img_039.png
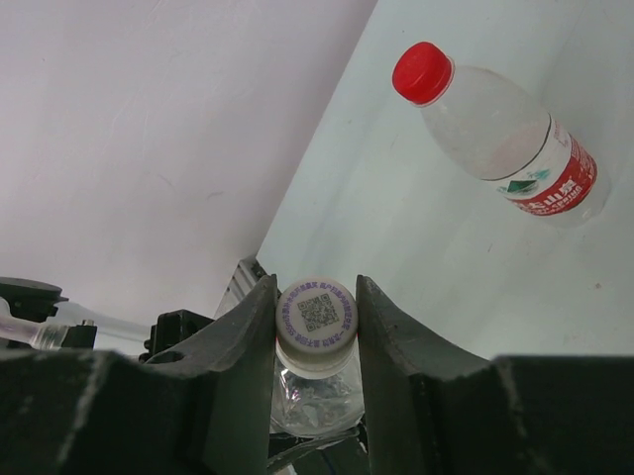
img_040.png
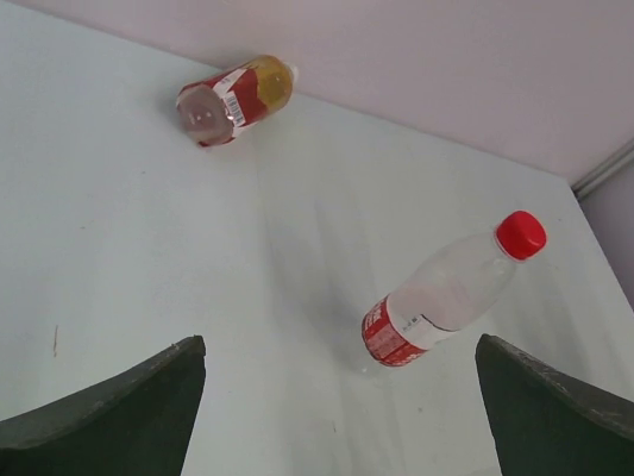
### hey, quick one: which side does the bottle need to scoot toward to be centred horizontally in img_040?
left

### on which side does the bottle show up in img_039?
right

